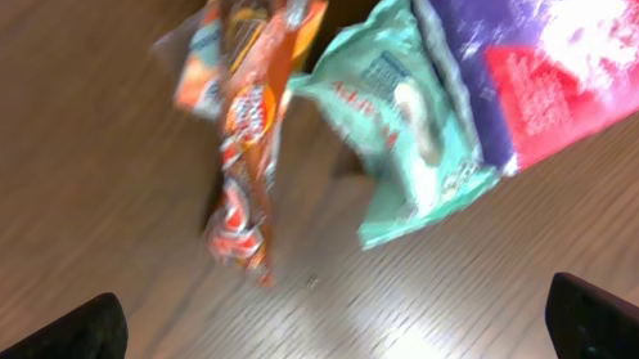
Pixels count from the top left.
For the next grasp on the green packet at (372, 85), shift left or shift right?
It's right for the green packet at (372, 85).
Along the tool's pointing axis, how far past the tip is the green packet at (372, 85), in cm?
12.6 centimeters or so.
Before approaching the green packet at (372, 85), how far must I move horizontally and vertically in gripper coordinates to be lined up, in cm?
You'd move 2.2 centimeters right and 2.4 centimeters up.
